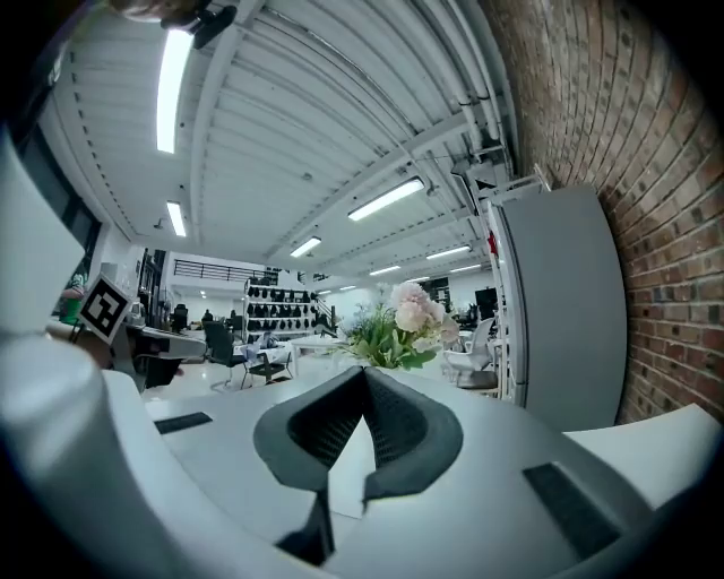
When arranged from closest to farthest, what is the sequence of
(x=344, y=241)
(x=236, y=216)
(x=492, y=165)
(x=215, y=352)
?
(x=492, y=165)
(x=215, y=352)
(x=236, y=216)
(x=344, y=241)

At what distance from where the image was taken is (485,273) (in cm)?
421.5

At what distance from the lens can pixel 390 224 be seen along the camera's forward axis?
3.454 metres

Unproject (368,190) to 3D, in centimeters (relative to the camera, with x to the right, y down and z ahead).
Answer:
(5.8, -140.7, 240.7)

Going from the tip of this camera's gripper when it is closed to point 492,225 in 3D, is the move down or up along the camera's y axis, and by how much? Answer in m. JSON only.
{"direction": "up", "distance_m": 0.358}

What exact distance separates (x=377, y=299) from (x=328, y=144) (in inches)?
83.84

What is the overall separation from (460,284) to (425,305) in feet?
16.753

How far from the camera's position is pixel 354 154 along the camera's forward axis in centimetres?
180.5

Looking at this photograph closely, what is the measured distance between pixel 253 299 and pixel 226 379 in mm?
2136

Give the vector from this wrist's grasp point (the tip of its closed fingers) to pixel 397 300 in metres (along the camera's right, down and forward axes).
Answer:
(0.063, -0.025, 0.180)

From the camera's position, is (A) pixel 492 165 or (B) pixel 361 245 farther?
(B) pixel 361 245

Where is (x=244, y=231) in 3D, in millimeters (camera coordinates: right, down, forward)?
(-2547, -1122, 3157)

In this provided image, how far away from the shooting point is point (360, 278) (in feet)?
14.521

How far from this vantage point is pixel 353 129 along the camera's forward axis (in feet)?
4.808

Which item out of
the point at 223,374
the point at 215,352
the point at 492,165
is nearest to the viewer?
the point at 492,165

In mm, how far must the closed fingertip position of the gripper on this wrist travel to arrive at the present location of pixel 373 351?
209

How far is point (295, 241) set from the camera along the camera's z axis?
143.48 inches

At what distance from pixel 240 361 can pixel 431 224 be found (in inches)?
157.28

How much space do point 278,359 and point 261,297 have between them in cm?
264.0

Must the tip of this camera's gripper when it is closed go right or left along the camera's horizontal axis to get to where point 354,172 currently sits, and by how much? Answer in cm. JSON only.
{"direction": "left", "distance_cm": 12.6}

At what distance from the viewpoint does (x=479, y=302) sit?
460.5 centimetres

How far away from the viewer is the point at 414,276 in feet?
14.914

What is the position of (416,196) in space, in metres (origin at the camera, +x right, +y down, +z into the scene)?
(0.863, -1.443, 2.589)

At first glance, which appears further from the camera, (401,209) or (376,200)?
(401,209)

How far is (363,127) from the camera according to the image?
1442mm

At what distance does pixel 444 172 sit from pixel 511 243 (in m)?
2.015

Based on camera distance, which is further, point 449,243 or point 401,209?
point 449,243
